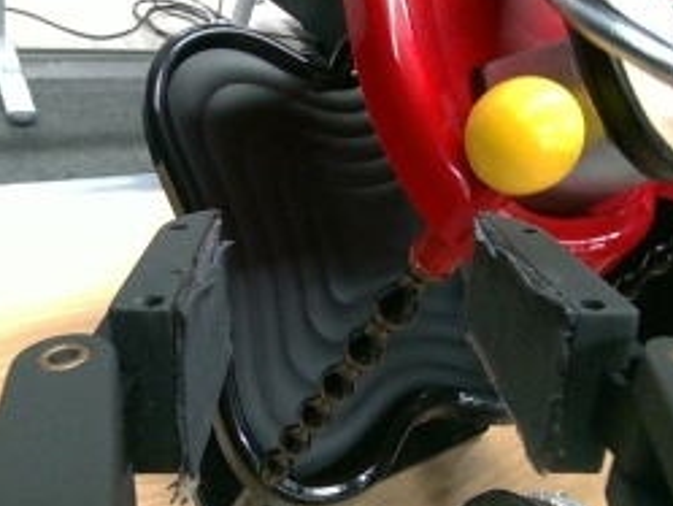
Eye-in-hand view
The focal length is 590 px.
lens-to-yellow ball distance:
6.0 inches
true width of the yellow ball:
1.2 inches
